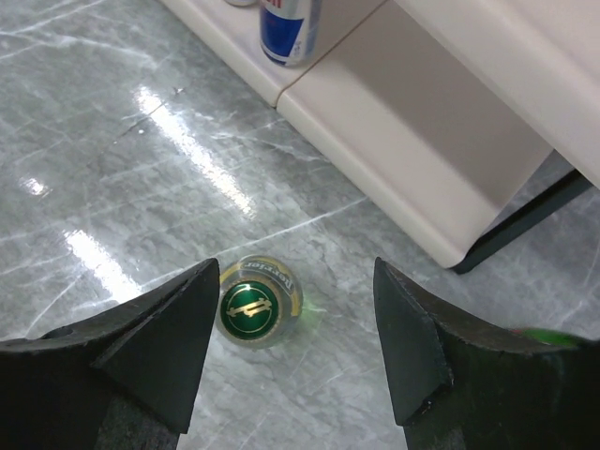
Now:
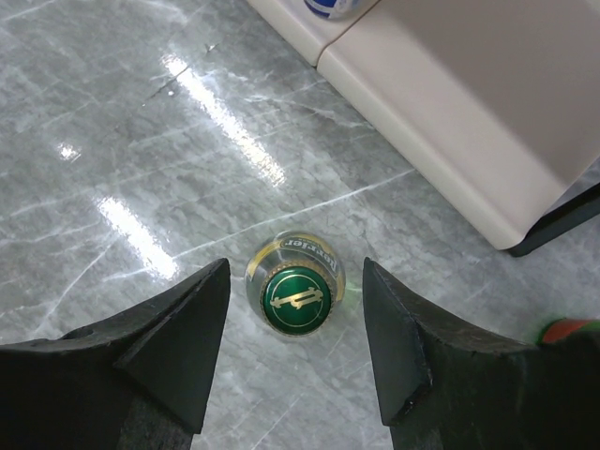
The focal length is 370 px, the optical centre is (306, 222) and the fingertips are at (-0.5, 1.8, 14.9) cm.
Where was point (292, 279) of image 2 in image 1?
[245, 291]
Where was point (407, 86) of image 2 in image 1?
[356, 124]
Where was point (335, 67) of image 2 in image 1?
[292, 107]
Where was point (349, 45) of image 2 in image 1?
[304, 89]
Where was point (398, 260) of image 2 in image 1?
[355, 281]
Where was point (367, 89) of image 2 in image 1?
[321, 127]
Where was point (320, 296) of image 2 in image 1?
[269, 305]
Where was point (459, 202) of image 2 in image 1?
[407, 226]
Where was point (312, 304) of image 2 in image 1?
[262, 312]
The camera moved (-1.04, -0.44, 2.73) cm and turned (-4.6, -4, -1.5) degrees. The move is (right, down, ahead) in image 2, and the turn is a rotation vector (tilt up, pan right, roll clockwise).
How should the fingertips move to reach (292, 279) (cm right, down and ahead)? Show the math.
Same point in image 1: (245, 291)
Lens distortion: small
Corrected for the turn = (245, 291) rotated by (4.6, 4, 1.5) degrees = (270, 259)
Disparity in x = 270 − 292 = -22 px
Pixels from centre = 270 − 306 = -36 px
Depth = (focal length × move right − pixels from centre × move ahead) ÷ disparity = (370 × (-1.04) − (-36) × 2.73) ÷ (-22) = (-384.8 − (-98.28)) ÷ (-22) = -286.52 ÷ (-22) = 13.0 cm
Right of the camera = (x − centre x) × depth ÷ focal length = (292 − 306) × 13.0 ÷ 370 = -0.5 cm
Down from the camera = (y − centre y) × depth ÷ focal length = (279 − 222) × 13.0 ÷ 370 = 2.0 cm
From the fingertips = (right, down, depth) − fingertips = (-0.5, 2.0, 13.0) − (-0.5, 1.8, 14.9) = (0.0, 0.2, -1.9) cm
Between the fingers? maybe
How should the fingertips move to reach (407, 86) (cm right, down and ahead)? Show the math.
Same point in image 1: (356, 124)
Lens distortion: small
Corrected for the turn = (356, 124) rotated by (4.6, 4, 1.5) degrees = (387, 92)
Disparity in x = 387 − 407 = -20 px
Pixels from centre = 387 − 306 = 81 px
Depth = (focal length × move right − pixels from centre × move ahead) ÷ disparity = (370 × (-1.04) − 81 × 2.73) ÷ (-20) = (-384.8 − 221.13) ÷ (-20) = -605.93 ÷ (-20) = 30.3 cm
Right of the camera = (x − centre x) × depth ÷ focal length = (407 − 306) × 30.3 ÷ 370 = 8.3 cm
Down from the camera = (y − centre y) × depth ÷ focal length = (86 − 222) × 30.3 ÷ 370 = -11.1 cm
From the fingertips = (right, down, depth) − fingertips = (8.3, -11.1, 30.3) − (-0.5, 1.8, 14.9) = (8.8, -12.9, 15.4) cm
Between the fingers? no
